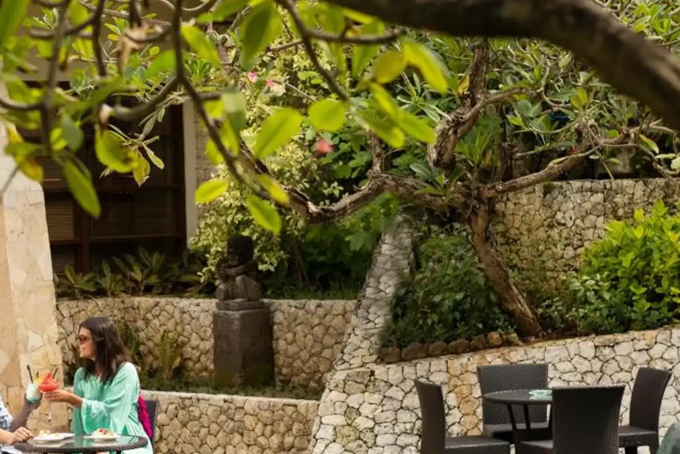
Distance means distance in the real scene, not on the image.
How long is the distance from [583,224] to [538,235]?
1.17 ft

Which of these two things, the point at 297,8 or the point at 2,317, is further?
the point at 2,317

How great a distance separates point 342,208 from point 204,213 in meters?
4.54

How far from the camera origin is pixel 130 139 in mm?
10294

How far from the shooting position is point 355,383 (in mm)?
11827

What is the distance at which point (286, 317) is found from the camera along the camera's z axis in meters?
14.8

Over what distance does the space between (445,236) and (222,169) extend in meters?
2.45

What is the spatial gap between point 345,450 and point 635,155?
396cm

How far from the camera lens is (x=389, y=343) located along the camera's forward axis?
12626mm

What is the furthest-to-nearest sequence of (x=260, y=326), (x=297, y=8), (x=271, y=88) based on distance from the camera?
(x=260, y=326) → (x=271, y=88) → (x=297, y=8)

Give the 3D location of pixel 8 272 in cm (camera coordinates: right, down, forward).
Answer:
(-243, 33, 1263)

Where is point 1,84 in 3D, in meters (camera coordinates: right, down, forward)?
(-0.66, -0.28, 3.34)

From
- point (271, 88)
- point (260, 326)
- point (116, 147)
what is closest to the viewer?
point (116, 147)

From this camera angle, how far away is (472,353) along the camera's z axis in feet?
39.6

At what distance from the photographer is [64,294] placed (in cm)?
1619

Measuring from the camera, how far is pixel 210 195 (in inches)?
130

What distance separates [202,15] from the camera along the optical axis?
3.30m

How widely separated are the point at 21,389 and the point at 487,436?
4101mm

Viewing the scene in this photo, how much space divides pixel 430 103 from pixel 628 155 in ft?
7.23

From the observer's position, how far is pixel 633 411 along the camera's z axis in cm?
998

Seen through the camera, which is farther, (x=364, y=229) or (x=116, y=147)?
(x=364, y=229)

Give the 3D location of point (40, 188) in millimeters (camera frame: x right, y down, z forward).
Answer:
(-2219, -286, 12766)

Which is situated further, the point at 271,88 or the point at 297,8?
the point at 271,88
